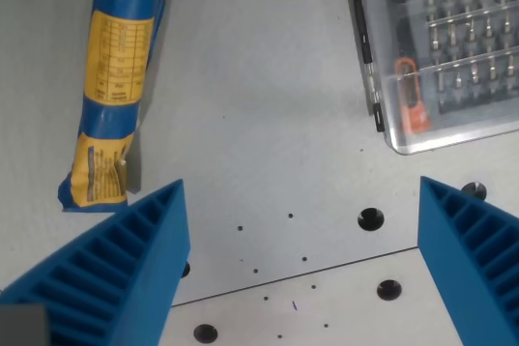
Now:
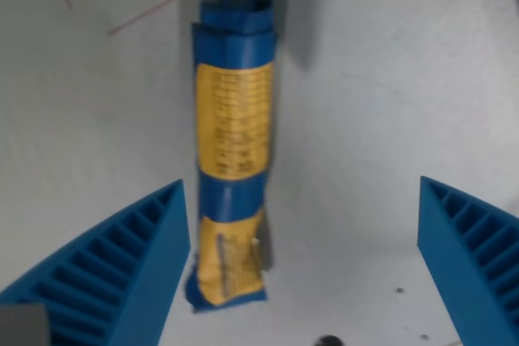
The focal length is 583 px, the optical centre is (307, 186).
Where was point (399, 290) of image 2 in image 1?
[241, 229]
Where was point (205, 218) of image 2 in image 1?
[82, 134]
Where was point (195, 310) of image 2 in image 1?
[64, 209]
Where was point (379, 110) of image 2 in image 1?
[239, 78]
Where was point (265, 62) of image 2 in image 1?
[145, 18]
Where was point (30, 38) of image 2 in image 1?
out of view
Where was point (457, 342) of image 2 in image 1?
[283, 281]
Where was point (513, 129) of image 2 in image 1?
[340, 112]
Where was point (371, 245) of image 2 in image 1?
[223, 187]
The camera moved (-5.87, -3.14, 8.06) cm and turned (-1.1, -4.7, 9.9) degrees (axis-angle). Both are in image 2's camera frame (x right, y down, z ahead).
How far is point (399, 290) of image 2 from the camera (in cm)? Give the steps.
Match in image 1: (241, 229)
Lens distortion: small
Without the rotation = (241, 229) rotated by (1.1, 4.7, -9.9) degrees = (296, 224)
Disparity in x = 296 - 399 = -103 px
Pixels from centre = 296 - 307 = -11 px
Depth = (focal length * move right - pixels from centre * move ahead) / disparity = (583 * (-5.87) - (-11) * 8.06) / (-103) = (-3422.21 - (-88.66)) / (-103) = -3333.55 / (-103) = 32.4 cm
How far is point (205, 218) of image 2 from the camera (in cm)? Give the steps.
Match in image 1: (82, 134)
Lens distortion: small
Without the rotation = (82, 134) rotated by (1.1, 4.7, -9.9) degrees = (129, 159)
Disparity in x = 129 - 205 = -76 px
Pixels from centre = 129 - 307 = -178 px
Depth = (focal length * move right - pixels from centre * move ahead) / disparity = (583 * (-5.87) - (-178) * 8.06) / (-76) = (-3422.21 - (-1434.68)) / (-76) = -1987.53 / (-76) = 26.2 cm
